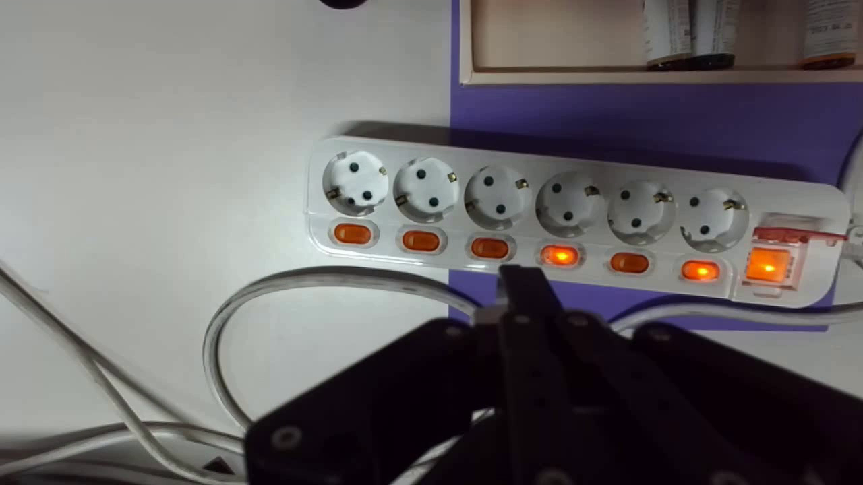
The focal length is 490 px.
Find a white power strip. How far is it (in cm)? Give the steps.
Position in the image: (590, 236)
Edge pixels: (570, 281), (583, 160)
Size in the image = √((583 - 570)² + (281 - 160)²) = 122 px
Physical size ≈ 7.3 cm
Distance from the camera = focal length · physical size / size in the image = 490 · 7.3 / 122 = 29.3 cm
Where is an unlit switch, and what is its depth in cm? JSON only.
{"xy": [490, 248], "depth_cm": 29.8}
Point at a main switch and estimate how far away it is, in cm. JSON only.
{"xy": [769, 265], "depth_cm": 29.2}
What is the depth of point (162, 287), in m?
0.35
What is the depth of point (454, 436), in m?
0.12
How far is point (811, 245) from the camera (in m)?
0.29
